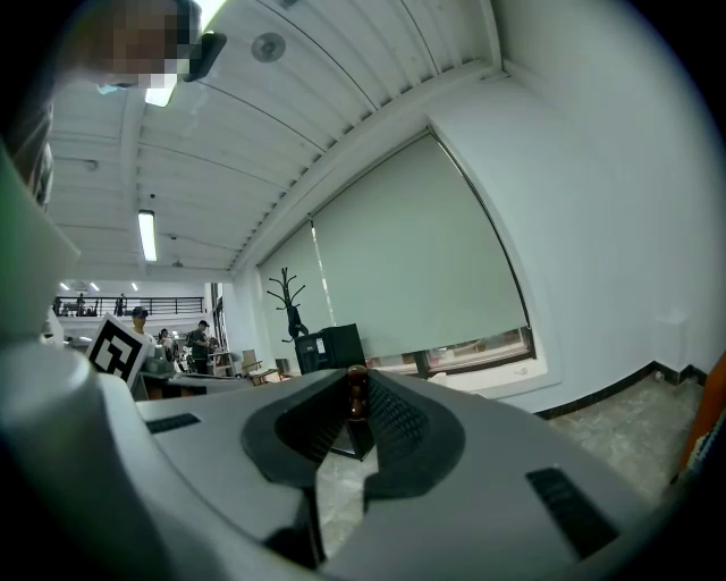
the surface at [262, 359] or the spoon @ [355, 392] nearer to camera
Answer: The spoon @ [355, 392] is closer to the camera.
What depth would a depth sensor at the camera report for the surface at [238, 213]? Use meters. A rough figure will do.
Answer: I'd estimate 2.1 m.
From where this photo was taken, how far away is the surface at [300, 356]? Use meters. A rough figure will do.
Answer: That's 1.3 m.
